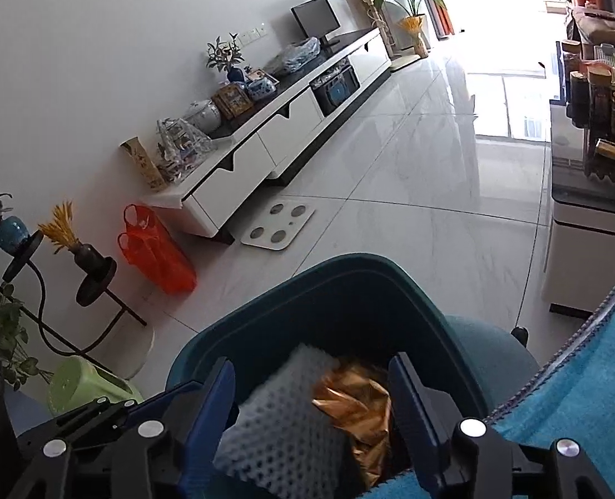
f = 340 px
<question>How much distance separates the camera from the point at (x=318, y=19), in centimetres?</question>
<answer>around 209.6 centimetres</answer>
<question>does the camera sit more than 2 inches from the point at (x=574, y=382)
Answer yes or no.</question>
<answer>yes</answer>
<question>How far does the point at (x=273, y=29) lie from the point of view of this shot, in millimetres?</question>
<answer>around 1922 millimetres</answer>
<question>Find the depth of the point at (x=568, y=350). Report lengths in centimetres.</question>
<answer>around 10.3 centimetres</answer>
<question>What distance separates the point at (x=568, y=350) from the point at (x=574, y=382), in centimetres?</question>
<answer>around 1.5 centimetres</answer>
